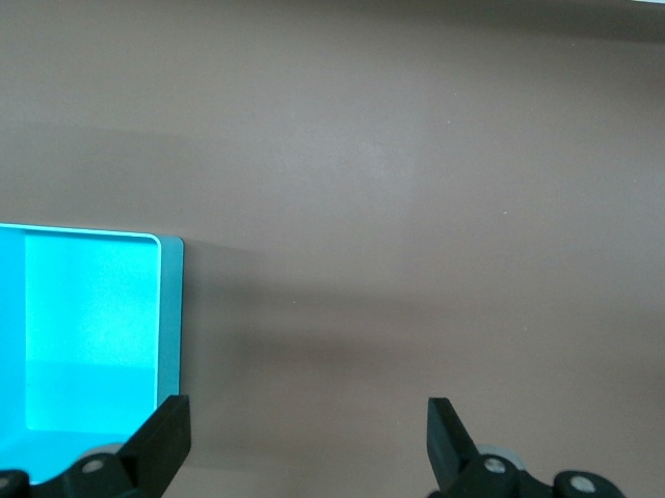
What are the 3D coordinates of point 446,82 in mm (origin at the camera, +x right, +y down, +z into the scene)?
(152, -235, 550)

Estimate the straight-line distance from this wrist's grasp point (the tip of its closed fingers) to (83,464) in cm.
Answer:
8.3

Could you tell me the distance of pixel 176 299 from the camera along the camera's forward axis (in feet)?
1.78

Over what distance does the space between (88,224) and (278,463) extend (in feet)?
1.47

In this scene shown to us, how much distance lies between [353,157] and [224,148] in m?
0.18

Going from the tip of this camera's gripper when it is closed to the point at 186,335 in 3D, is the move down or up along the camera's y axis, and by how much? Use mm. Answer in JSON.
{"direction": "down", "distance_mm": 57}

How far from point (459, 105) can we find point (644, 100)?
0.851ft

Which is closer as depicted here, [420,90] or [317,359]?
[420,90]

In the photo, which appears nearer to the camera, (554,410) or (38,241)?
(38,241)

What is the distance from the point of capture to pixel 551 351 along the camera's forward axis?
59.5 cm

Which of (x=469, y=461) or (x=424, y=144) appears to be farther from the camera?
(x=424, y=144)

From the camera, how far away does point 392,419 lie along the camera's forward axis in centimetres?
60.3

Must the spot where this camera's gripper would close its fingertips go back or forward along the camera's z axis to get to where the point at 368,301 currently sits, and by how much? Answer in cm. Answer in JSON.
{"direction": "forward", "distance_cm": 41.8}

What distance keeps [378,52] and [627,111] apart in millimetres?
357

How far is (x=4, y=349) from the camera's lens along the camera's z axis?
54.5cm

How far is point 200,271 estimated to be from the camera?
57.3 centimetres

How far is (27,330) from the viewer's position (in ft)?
1.89

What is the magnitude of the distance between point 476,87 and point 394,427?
50.6 cm

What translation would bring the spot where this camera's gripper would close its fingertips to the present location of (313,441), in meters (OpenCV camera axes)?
(-0.024, 0.222, 0.440)

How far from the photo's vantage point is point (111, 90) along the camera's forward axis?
1.784ft

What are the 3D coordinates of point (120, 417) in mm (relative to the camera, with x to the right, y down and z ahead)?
(-318, 242, 588)

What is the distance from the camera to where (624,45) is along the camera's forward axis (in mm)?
548

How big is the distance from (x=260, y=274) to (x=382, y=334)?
198 millimetres

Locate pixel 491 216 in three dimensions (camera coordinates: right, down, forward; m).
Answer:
(0.222, -0.053, 0.572)

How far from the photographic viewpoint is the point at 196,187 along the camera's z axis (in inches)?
22.05
